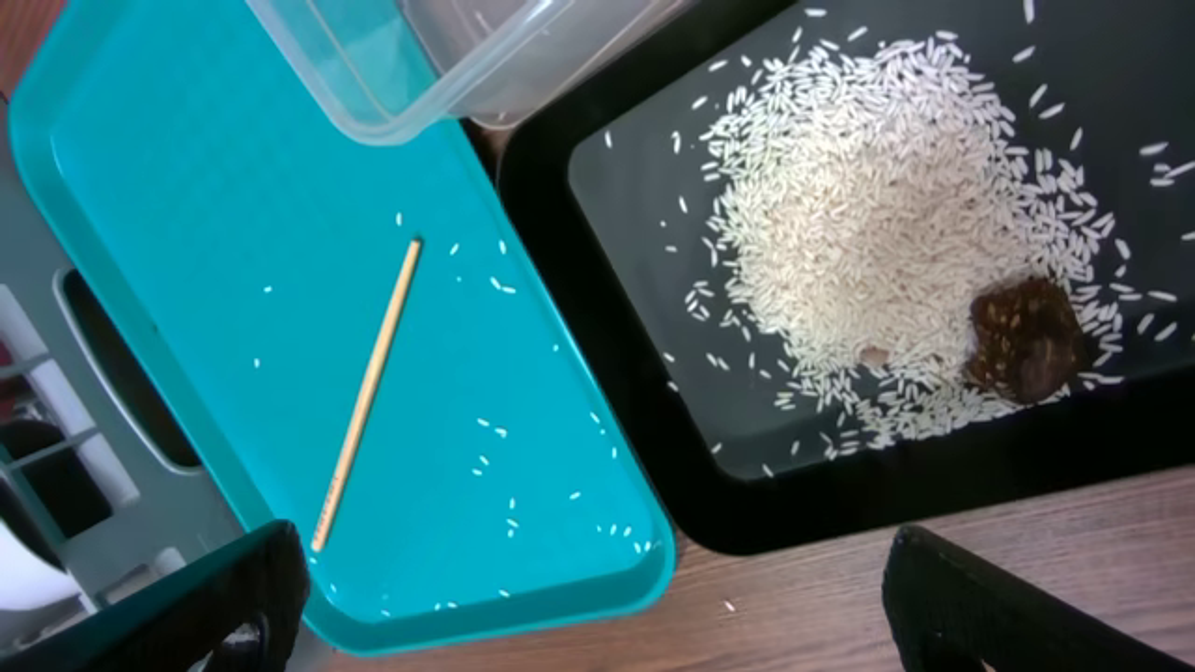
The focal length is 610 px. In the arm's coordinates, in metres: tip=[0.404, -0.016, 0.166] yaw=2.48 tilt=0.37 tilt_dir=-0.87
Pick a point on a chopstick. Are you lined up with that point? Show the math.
Chopstick: at (383, 342)
Where the gripper would land: (744, 286)
Gap right in the picture ≈ -0.185 m
Gap up in the picture ≈ -0.051 m
Picture right, in the arm's axes = (cos(yaw), sin(yaw)) = (cos(2.48), sin(2.48)) = (-0.789, 0.614)
Picture up, in the arm's axes = (-sin(yaw), cos(yaw)) = (-0.614, -0.789)
Move = gap right * picture right + gap up * picture up = -0.185 * (-0.789, 0.614) + (-0.051) * (-0.614, -0.789) = (0.177, -0.073) m
Goal = tip + move = (0.404, -0.016) + (0.177, -0.073) = (0.581, -0.089) m
Distance to move = sqrt(0.177^2 + (-0.073)^2) = 0.191 m
Lined up (within 0.02 m)? 0.191 >= 0.02, so no
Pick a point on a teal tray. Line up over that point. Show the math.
Teal tray: at (217, 206)
Where the gripper would land: (744, 286)
Gap right in the picture ≈ -0.295 m
Gap up in the picture ≈ 0.015 m
Picture right, in the arm's axes = (cos(yaw), sin(yaw)) = (cos(2.48), sin(2.48)) = (-0.789, 0.614)
Picture up, in the arm's axes = (-sin(yaw), cos(yaw)) = (-0.614, -0.789)
Move = gap right * picture right + gap up * picture up = -0.295 * (-0.789, 0.614) + 0.015 * (-0.614, -0.789) = (0.224, -0.193) m
Goal = tip + move = (0.404, -0.016) + (0.224, -0.193) = (0.628, -0.209) m
Distance to move = sqrt(0.224^2 + (-0.193)^2) = 0.296 m
Already lined up (within 0.02 m)? 0.296 >= 0.02, so no
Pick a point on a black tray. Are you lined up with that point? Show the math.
Black tray: at (1102, 437)
Where the gripper would land: (744, 286)
Gap right in the picture ≈ 0.126 m
Gap up in the picture ≈ -0.039 m
Picture right, in the arm's axes = (cos(yaw), sin(yaw)) = (cos(2.48), sin(2.48)) = (-0.789, 0.614)
Picture up, in the arm's axes = (-sin(yaw), cos(yaw)) = (-0.614, -0.789)
Move = gap right * picture right + gap up * picture up = 0.126 * (-0.789, 0.614) + (-0.039) * (-0.614, -0.789) = (-0.075, 0.108) m
Goal = tip + move = (0.404, -0.016) + (-0.075, 0.108) = (0.329, 0.092) m
Distance to move = sqrt((-0.075)^2 + 0.108^2) = 0.131 m
Lined up (within 0.02 m)? 0.131 >= 0.02, so no
